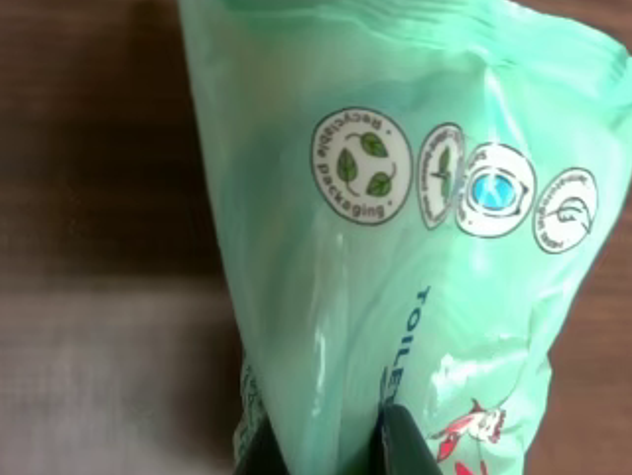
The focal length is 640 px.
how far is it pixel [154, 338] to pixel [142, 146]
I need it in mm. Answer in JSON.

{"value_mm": 36}

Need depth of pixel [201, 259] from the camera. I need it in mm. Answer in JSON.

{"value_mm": 120}

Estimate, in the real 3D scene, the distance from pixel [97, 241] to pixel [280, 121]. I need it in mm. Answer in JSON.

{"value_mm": 46}

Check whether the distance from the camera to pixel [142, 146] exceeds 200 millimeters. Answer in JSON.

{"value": false}

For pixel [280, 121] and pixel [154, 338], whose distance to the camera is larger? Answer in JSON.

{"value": "pixel [154, 338]"}

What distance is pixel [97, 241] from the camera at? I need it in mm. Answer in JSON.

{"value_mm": 115}

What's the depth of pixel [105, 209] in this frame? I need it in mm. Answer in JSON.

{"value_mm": 113}

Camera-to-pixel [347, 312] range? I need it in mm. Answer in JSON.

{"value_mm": 88}

